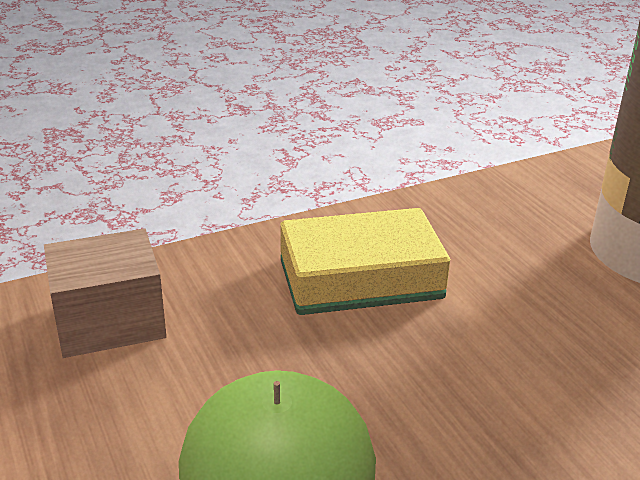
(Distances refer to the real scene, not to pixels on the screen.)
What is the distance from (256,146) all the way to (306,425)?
2037 mm

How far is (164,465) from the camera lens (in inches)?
16.30

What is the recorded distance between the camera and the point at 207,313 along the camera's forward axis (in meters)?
0.511

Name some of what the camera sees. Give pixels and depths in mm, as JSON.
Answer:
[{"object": "block", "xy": [105, 292], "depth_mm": 462}]

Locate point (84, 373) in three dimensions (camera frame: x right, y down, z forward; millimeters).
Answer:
(-126, 71, 466)

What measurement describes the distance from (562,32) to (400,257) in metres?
2.836

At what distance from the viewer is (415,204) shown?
618 millimetres

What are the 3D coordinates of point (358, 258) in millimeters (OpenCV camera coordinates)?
(22, 11, 508)

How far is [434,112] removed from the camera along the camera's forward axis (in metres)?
2.540

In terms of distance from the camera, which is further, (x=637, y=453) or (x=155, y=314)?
(x=155, y=314)

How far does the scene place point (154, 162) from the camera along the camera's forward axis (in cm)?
225.6

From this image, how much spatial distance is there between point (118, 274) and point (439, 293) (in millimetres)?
189

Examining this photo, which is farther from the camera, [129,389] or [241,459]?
[129,389]

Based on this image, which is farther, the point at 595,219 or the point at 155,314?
the point at 595,219

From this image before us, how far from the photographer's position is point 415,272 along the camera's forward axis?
51.0 centimetres

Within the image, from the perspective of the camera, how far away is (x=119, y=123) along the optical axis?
244.1 centimetres

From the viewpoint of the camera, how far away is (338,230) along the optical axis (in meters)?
0.532

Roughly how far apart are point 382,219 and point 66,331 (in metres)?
0.201
